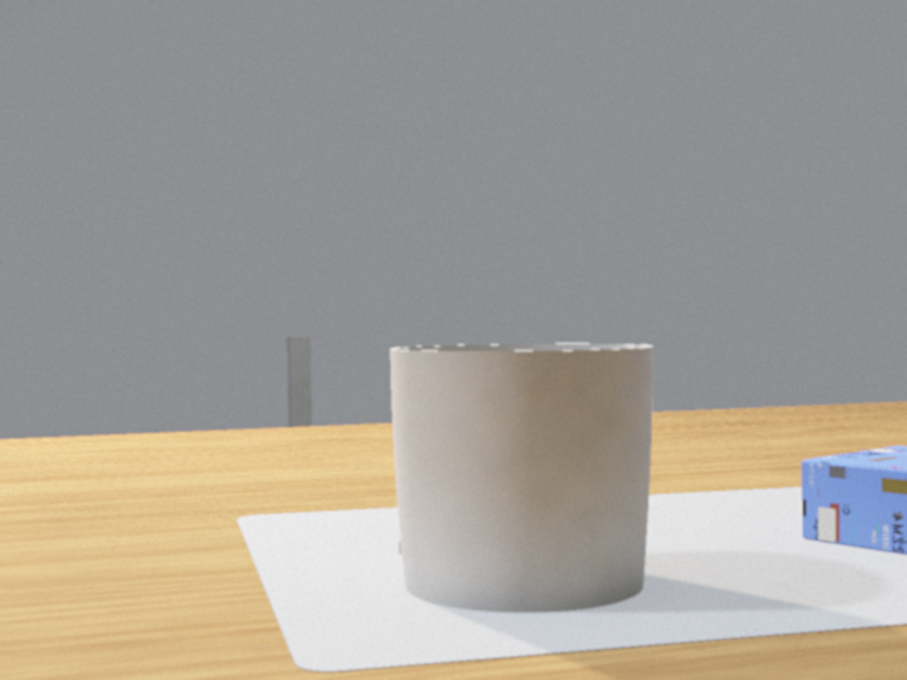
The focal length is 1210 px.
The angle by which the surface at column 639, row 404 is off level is 89 deg.
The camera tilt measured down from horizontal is 1 deg.
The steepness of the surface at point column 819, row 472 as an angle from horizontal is 90 deg.
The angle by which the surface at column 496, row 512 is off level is 87 deg.
